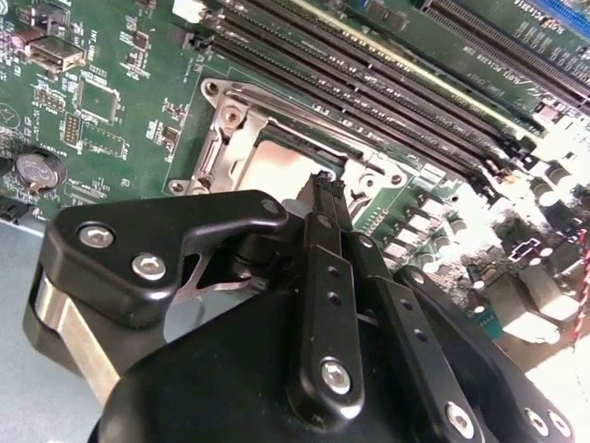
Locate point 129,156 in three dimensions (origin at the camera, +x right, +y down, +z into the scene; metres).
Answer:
(-0.081, -0.031, 0.179)

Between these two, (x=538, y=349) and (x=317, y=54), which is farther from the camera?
(x=538, y=349)

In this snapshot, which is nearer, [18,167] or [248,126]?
[248,126]

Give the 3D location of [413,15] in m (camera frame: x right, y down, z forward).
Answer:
(0.044, -0.076, 0.135)

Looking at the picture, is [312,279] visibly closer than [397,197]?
Yes

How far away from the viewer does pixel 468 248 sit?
19.8 cm

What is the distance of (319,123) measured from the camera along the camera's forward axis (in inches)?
6.28

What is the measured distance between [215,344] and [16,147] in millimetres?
180

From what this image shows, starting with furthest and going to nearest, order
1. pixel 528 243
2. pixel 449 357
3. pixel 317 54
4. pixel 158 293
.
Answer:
1. pixel 528 243
2. pixel 317 54
3. pixel 449 357
4. pixel 158 293

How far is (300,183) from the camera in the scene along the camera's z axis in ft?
0.565

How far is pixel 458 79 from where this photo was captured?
144 millimetres

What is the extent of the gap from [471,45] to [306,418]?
5.66 inches

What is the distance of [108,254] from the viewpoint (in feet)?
0.230

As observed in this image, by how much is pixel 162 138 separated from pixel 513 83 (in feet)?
0.506

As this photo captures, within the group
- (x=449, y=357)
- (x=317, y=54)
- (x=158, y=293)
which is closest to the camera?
(x=158, y=293)

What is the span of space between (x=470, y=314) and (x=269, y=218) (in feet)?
0.592

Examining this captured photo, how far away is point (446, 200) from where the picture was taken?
181 millimetres

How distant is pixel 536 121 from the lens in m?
0.155

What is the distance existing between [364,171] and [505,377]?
10.3 centimetres

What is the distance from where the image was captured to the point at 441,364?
76mm

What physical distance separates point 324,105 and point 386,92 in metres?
0.026

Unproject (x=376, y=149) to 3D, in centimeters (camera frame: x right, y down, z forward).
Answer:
(3.7, -3.1, 16.3)

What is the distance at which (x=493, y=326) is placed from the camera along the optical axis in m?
0.222
